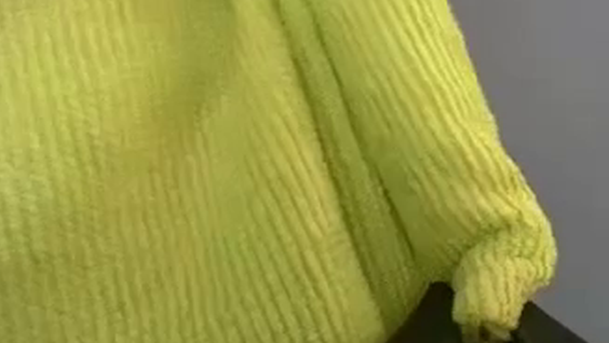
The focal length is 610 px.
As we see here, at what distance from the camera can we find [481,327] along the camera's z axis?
3.48 inches

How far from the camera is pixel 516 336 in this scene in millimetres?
82

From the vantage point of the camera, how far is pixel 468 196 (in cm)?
9.7

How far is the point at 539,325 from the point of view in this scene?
3.30 inches
